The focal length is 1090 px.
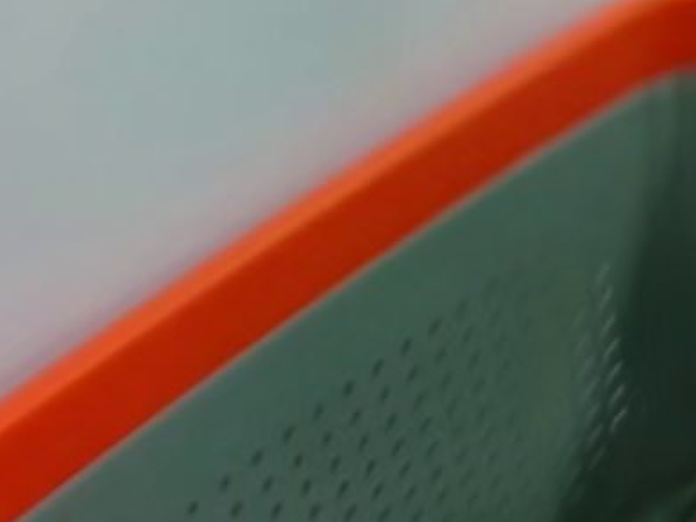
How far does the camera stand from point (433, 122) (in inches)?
10.74

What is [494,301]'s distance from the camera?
1.002 feet

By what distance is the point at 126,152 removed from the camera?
0.238 meters

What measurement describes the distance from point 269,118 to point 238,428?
0.247 ft

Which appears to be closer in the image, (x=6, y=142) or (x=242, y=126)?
(x=6, y=142)

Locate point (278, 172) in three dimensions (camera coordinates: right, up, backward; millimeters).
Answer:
(-17, 22, -266)

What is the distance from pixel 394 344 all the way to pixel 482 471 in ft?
0.233

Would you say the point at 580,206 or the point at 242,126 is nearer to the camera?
the point at 242,126

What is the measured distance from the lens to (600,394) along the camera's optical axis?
35.7cm

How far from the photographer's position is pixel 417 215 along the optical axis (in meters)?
0.276

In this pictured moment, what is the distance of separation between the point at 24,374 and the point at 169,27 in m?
0.084

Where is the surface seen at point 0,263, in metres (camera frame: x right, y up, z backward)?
(-0.073, -0.001, -0.229)

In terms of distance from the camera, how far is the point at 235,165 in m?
0.257

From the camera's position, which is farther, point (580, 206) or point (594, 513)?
point (594, 513)

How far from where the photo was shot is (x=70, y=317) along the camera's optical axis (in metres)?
0.245

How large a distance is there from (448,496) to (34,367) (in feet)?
0.465

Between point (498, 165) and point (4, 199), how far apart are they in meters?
0.127

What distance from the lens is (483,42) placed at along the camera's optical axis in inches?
11.52

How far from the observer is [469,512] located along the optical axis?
0.341 m

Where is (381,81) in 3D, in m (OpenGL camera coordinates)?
(0.009, 0.045, -0.276)

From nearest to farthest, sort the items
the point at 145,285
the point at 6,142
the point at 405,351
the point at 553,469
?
the point at 6,142 < the point at 145,285 < the point at 405,351 < the point at 553,469

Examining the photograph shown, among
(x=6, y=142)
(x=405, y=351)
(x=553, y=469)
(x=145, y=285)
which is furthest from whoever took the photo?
(x=553, y=469)

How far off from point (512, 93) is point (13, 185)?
0.127 meters
